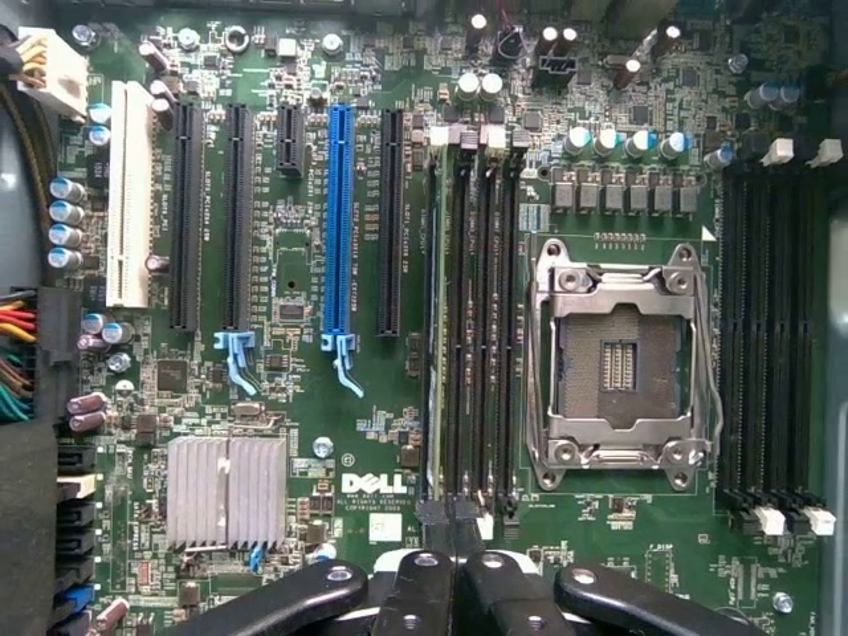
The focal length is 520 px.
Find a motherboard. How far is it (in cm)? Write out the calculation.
Pixel: (395, 265)
Edges: (84, 316), (820, 318)
Size in pixels = √((820 - 84)² + (318 - 316)²) = 736 px
Physical size ≈ 30.5 cm
Distance = focal length · physical size / size in pixels = 520 · 30.5 / 736 = 21.5 cm
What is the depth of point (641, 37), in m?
0.217
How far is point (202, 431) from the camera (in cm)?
21.3
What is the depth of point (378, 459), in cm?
21.5
